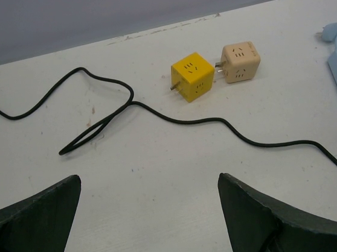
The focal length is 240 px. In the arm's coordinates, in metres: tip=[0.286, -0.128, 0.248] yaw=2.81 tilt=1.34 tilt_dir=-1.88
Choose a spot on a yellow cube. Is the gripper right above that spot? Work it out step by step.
Yellow cube: pixel (193, 76)
Going straight down, the gripper lands at: (168, 229)
Offset right in the picture: about 0.051 m
Offset up in the picture: about 0.250 m
Picture right, in the arm's axes = (cos(yaw), sin(yaw)) = (cos(2.81), sin(2.81)) = (-0.946, 0.326)
Picture up, in the arm's axes = (-sin(yaw), cos(yaw)) = (-0.326, -0.946)
Move = offset right * picture right + offset up * picture up = 0.051 * (-0.946, 0.326) + 0.250 * (-0.326, -0.946) = (-0.130, -0.220) m
Target = tip + move = (0.286, -0.128) + (-0.130, -0.220) = (0.156, -0.348) m
Distance to move = sqrt((-0.130)^2 + (-0.220)^2) = 0.256 m
Lined up (within 0.02 m)? 0.256 >= 0.02, so no
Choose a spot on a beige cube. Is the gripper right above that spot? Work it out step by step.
Beige cube: pixel (241, 61)
Going straight down, the gripper lands at: (168, 229)
Offset right in the picture: about 0.144 m
Offset up in the picture: about 0.283 m
Picture right, in the arm's axes = (cos(yaw), sin(yaw)) = (cos(2.81), sin(2.81)) = (-0.946, 0.326)
Picture up, in the arm's axes = (-sin(yaw), cos(yaw)) = (-0.326, -0.946)
Move = offset right * picture right + offset up * picture up = 0.144 * (-0.946, 0.326) + 0.283 * (-0.326, -0.946) = (-0.228, -0.221) m
Target = tip + move = (0.286, -0.128) + (-0.228, -0.221) = (0.058, -0.349) m
Distance to move = sqrt((-0.228)^2 + (-0.221)^2) = 0.318 m
Lined up (within 0.02 m)? 0.318 >= 0.02, so no
